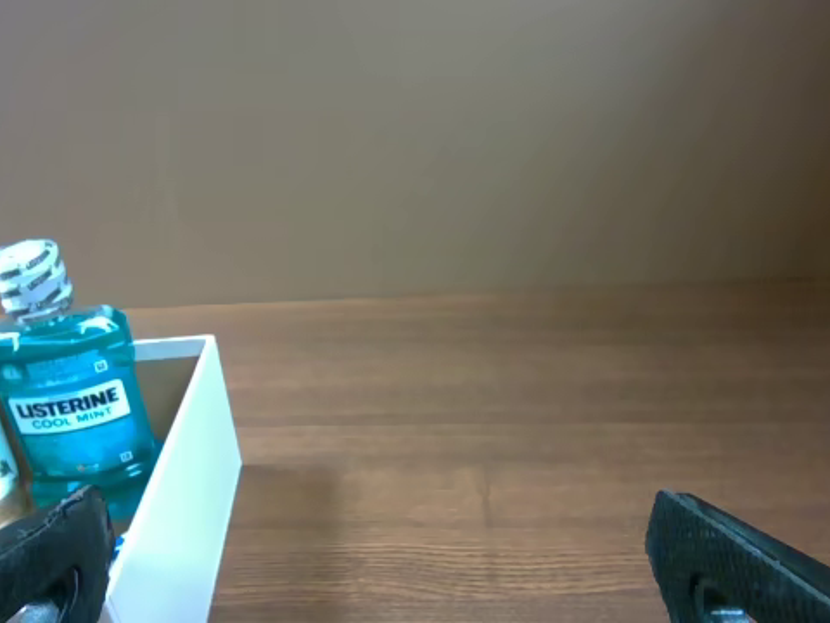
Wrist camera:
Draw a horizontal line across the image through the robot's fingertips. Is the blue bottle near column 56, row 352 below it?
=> no
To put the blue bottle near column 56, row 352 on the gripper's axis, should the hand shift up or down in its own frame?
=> down
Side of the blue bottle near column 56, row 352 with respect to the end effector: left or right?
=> left
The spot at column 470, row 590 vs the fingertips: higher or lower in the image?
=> lower
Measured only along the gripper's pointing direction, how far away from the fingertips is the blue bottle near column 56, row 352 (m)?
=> 0.178
